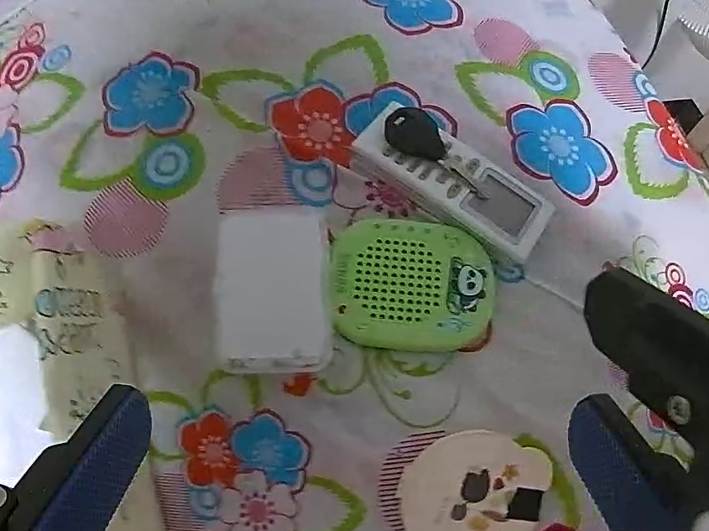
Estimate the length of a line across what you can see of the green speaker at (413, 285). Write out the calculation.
True size ≈ 7.5 cm
Opposite edges: (413, 220), (413, 351)
Size in pixels = 351 - 220 = 131 px
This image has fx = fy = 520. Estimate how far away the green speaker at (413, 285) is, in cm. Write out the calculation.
Distance from the camera = focal length × true size / size in pixels = 520 × 7.5 / 131 = 29.8 cm
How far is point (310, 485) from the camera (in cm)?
23.9
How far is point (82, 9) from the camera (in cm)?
36.9
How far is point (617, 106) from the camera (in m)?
0.35
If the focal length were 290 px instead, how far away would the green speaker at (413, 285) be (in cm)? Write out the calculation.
Distance from the camera = focal length × true size / size in pixels = 290 × 7.5 / 131 = 16.6 cm
